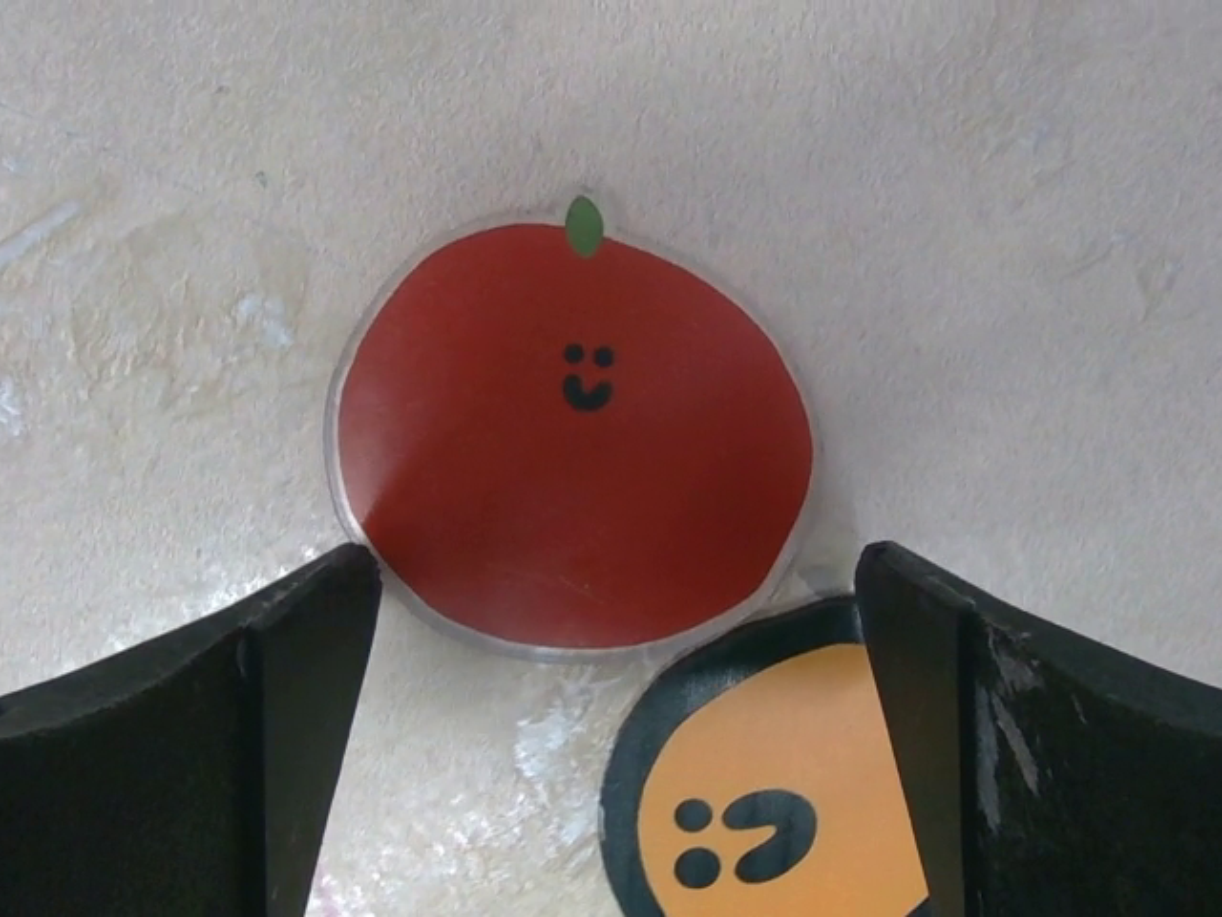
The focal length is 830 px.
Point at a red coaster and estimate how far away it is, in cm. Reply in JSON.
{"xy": [573, 469], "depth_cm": 14.6}
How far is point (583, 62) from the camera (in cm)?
13.9
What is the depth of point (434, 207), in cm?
14.3
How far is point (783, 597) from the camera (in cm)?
16.0
